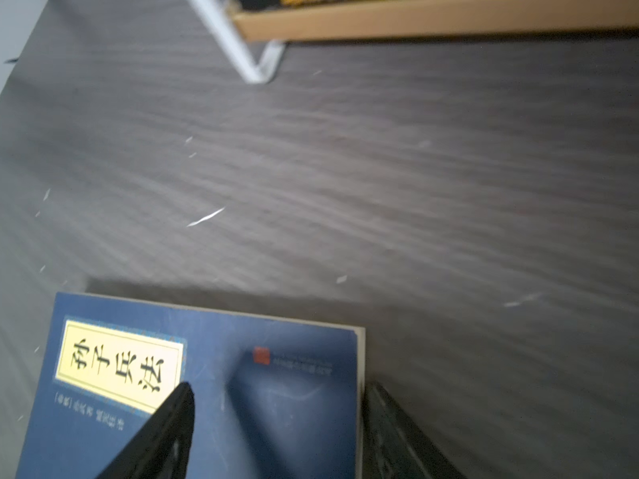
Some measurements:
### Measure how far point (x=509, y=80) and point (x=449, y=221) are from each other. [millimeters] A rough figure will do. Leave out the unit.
57

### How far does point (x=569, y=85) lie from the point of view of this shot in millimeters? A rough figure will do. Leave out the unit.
111

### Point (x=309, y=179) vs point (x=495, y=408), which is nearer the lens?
point (x=495, y=408)

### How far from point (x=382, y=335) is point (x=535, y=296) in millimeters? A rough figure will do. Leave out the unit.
49

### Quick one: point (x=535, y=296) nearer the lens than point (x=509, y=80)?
yes

